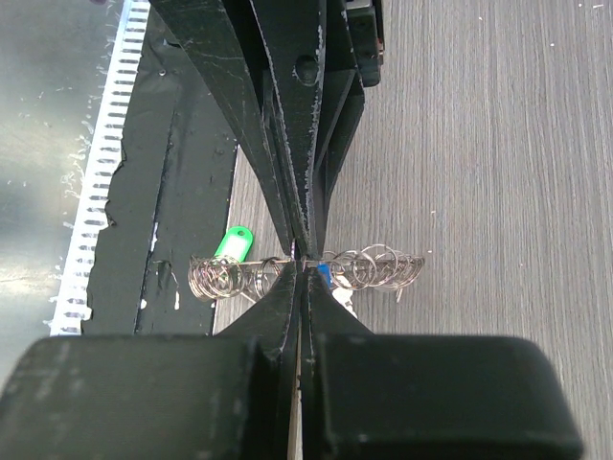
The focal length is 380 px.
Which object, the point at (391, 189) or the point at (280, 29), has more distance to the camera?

The point at (391, 189).

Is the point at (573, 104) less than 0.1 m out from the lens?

No.

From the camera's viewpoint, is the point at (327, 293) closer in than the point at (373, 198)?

Yes.

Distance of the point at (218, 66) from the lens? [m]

0.12 m.

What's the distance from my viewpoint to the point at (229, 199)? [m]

0.32 m.

